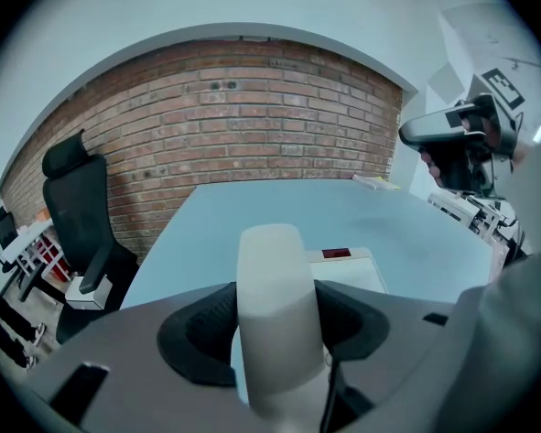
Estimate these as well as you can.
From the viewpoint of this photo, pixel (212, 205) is 0.429 meters away.
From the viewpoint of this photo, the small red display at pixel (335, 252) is 0.164 meters away.
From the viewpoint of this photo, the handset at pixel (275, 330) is 0.068 meters away.
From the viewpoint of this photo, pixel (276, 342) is 0.065 meters away.
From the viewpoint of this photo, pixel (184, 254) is 0.245 meters away.
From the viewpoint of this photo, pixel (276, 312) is 0.072 meters away.
